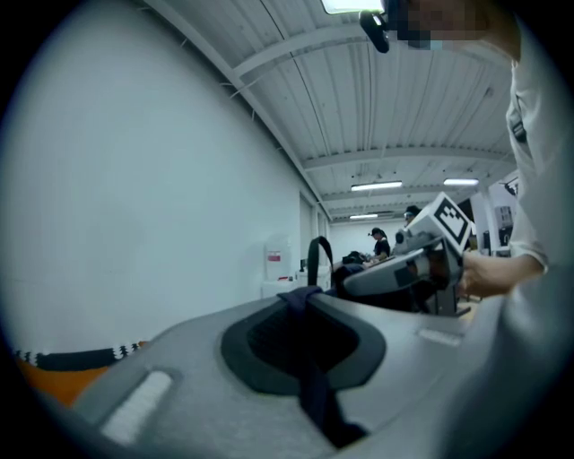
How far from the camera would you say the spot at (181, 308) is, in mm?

about 709 millimeters

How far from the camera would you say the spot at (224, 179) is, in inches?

about 47.3 inches

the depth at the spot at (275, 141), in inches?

about 86.3 inches

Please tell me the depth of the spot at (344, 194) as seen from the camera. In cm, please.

about 404.1 centimeters

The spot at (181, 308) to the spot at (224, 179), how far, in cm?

about 115.5 centimeters

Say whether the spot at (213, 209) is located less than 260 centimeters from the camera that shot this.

yes

